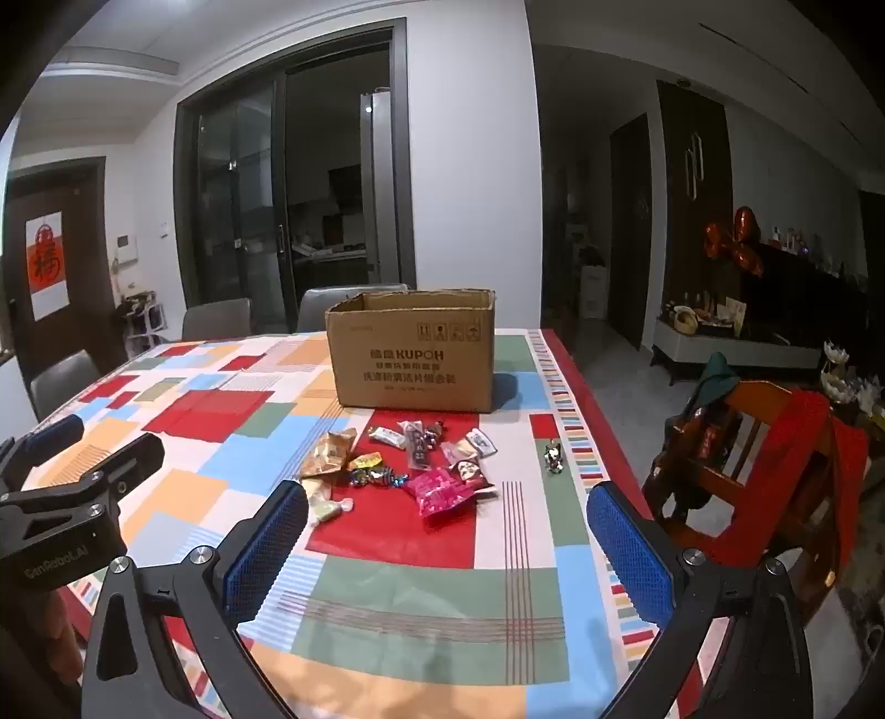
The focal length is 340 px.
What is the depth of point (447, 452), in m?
0.397
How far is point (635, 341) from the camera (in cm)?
270.8
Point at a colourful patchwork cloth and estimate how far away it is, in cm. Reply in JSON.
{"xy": [499, 610], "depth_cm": 21.7}
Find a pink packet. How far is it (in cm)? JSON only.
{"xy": [437, 493], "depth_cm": 30.9}
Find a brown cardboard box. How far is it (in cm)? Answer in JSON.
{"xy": [404, 350], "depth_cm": 45.2}
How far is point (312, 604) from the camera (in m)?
0.219
